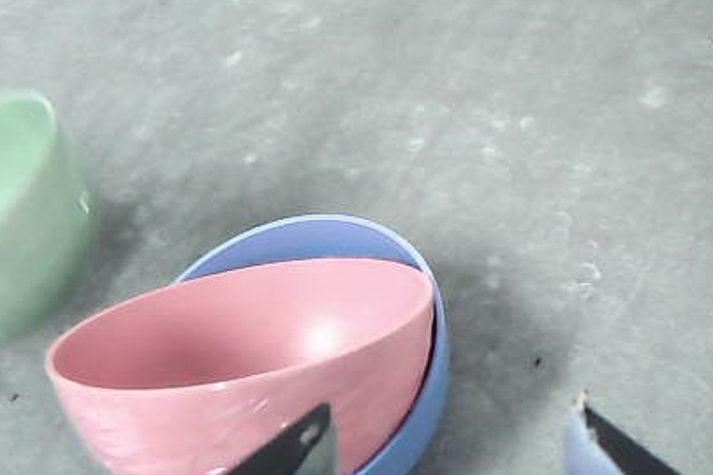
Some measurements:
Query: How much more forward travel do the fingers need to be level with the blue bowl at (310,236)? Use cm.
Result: About 24.8 cm along the axis.
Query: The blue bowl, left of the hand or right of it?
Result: Left, that's it.
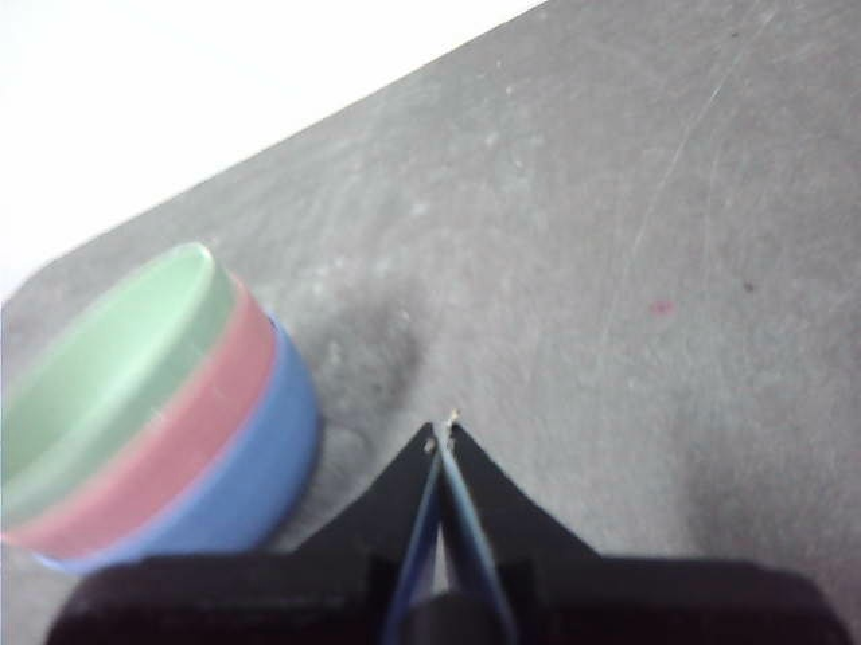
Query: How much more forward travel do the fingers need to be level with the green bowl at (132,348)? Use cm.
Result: About 20.1 cm along the axis.
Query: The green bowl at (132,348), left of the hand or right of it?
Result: Left, that's it.
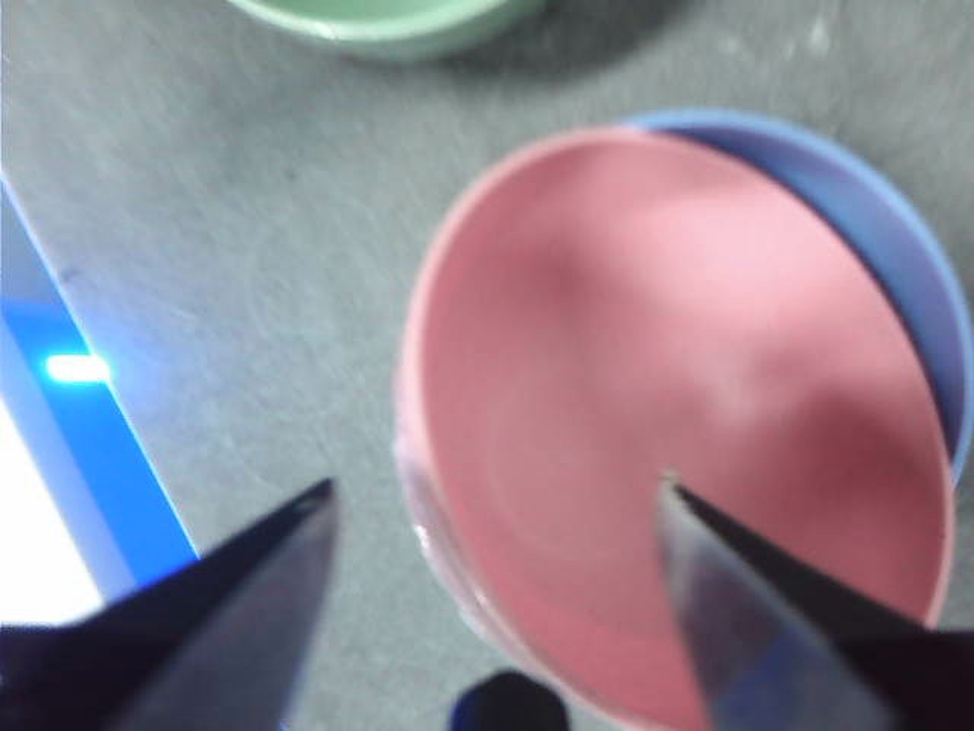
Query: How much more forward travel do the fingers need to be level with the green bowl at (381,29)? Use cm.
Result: About 9.4 cm along the axis.
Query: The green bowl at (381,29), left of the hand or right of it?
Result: Left, that's it.
